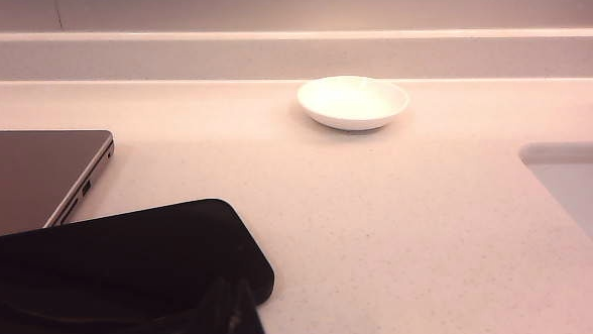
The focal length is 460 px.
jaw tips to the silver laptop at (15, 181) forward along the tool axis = 17.2 centimeters
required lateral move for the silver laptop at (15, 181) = left
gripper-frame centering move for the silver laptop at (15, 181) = 16.5 centimeters to the left, then 11.0 centimeters down
